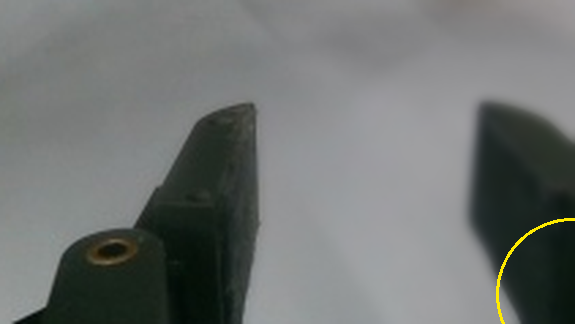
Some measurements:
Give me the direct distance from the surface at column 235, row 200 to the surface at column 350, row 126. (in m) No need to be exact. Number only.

0.15

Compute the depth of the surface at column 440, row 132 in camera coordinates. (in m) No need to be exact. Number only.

0.22

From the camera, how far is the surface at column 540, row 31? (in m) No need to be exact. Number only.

0.23

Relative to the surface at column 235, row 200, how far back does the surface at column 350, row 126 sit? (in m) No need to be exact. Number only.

0.15

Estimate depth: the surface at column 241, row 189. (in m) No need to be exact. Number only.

0.09

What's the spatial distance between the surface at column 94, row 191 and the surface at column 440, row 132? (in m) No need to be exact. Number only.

0.14

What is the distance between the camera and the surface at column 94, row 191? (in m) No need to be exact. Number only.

0.25

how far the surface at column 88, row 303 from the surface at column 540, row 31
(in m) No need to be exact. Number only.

0.22

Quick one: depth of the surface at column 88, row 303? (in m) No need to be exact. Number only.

0.06

